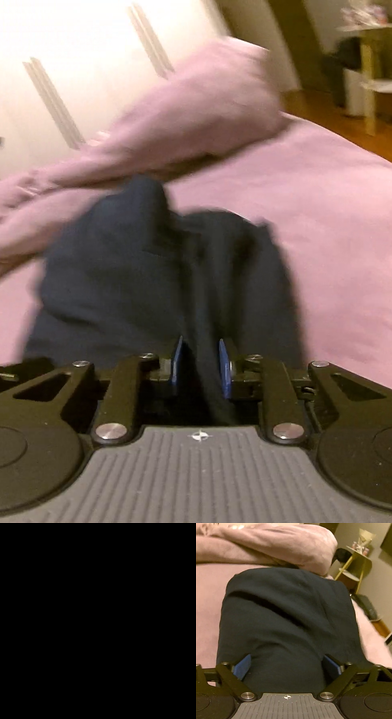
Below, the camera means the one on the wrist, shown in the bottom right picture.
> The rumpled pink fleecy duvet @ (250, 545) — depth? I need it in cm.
approximately 52.8 cm
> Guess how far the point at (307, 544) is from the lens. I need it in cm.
approximately 56.5 cm
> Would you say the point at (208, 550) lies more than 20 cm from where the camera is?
yes
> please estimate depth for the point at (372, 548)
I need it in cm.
approximately 168.0 cm
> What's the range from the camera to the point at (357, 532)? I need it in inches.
approximately 75.2 in
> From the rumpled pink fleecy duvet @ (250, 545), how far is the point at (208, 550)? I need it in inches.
approximately 7.9 in
